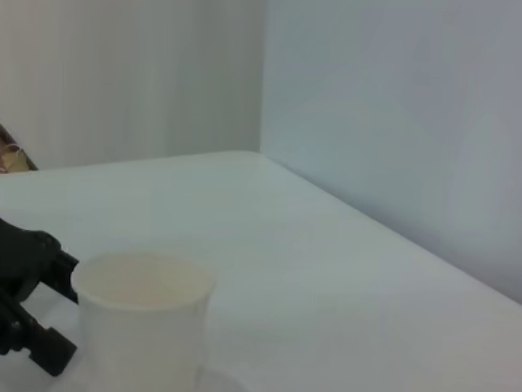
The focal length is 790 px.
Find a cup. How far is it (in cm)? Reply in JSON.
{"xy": [141, 366], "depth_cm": 38.1}
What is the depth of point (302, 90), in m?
0.76
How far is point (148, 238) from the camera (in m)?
0.63
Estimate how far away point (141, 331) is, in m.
0.37
